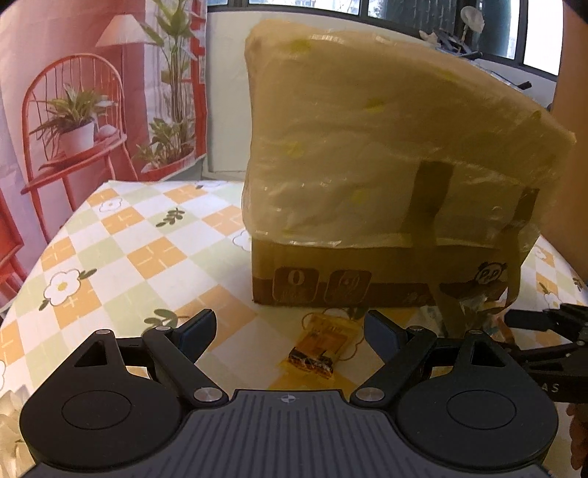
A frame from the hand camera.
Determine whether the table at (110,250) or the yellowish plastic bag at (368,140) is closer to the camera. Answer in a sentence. Of the table at (110,250) and the yellowish plastic bag at (368,140), the shallower in depth is the yellowish plastic bag.
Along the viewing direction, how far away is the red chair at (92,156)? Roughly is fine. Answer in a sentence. The distance between the lens and the red chair at (92,156) is 709 millimeters.
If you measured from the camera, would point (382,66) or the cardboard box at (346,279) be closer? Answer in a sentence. In the depth comparison of point (382,66) and the cardboard box at (346,279), the closer one is point (382,66).
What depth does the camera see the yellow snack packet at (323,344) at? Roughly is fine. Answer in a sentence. The yellow snack packet at (323,344) has a depth from the camera of 218 millimeters.
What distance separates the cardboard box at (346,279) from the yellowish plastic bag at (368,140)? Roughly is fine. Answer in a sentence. The yellowish plastic bag at (368,140) lies at a distance from the cardboard box at (346,279) of about 117 millimeters.
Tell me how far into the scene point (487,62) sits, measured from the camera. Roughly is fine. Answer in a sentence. The distance between the camera and point (487,62) comes out to 965 millimeters.
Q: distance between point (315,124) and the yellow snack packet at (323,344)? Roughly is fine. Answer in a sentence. Measured in 3D, the distance from point (315,124) to the yellow snack packet at (323,344) is 168 millimeters.
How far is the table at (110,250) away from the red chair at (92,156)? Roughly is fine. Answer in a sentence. Measured in 3D, the distance from the table at (110,250) to the red chair at (92,156) is 693 millimeters.
